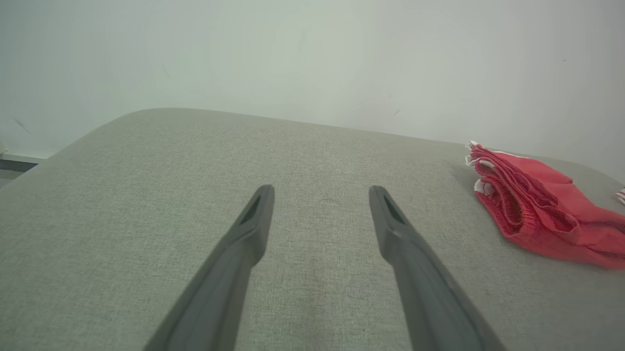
Need depth of pixel [74, 332] from the camera. I need it in millimeters.
141
Let me know the depth of pixel [231, 17]. I need it in millimeters.
500
distance from camera to pixel [362, 286], in millimeters?
187
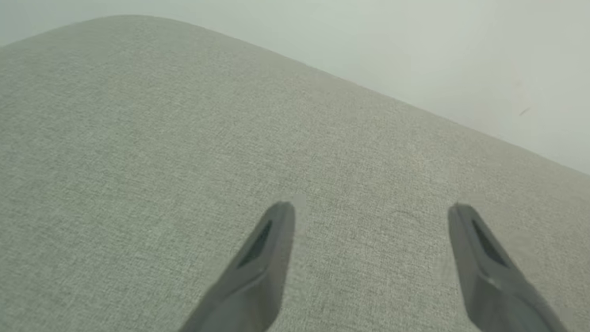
Need depth of pixel [179, 43] from the camera. I need it in millimeters.
432
Let me know the depth of pixel [140, 266]. I need it in millimeters.
199
distance from camera to pixel [27, 47], in millimeters?
368
